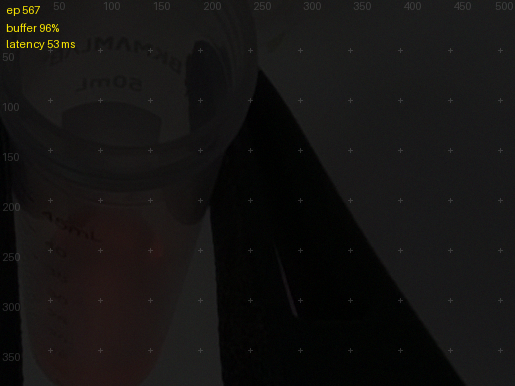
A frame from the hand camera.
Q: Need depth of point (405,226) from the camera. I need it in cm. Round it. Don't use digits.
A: thirty centimetres
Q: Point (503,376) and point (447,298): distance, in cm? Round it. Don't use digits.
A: three centimetres
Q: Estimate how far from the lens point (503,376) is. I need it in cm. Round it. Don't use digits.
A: thirty centimetres
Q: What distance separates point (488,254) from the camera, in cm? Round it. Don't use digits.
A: thirty centimetres
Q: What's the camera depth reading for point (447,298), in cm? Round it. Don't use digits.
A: thirty centimetres
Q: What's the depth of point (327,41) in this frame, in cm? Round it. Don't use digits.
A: twenty-nine centimetres
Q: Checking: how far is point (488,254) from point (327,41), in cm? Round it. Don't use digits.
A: nine centimetres
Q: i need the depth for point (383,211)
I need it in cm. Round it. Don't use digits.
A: thirty centimetres
